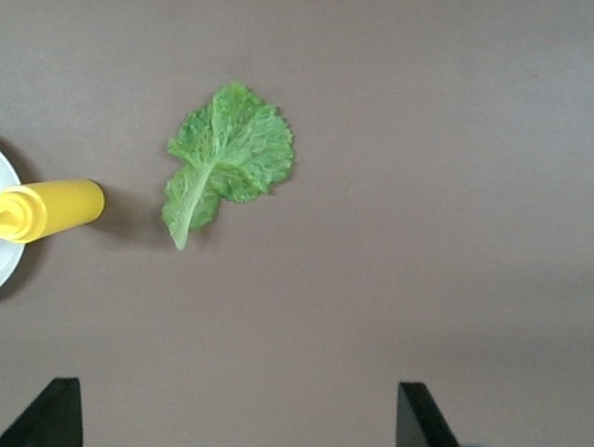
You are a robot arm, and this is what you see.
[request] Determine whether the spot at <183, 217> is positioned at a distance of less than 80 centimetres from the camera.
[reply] yes
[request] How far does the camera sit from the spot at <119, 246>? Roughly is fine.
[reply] about 57 centimetres
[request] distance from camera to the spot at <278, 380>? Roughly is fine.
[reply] about 59 centimetres
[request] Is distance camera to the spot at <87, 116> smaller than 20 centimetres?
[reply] no
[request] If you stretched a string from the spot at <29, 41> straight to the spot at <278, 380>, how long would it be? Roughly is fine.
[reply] about 45 centimetres
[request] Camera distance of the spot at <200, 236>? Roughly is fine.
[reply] about 57 centimetres
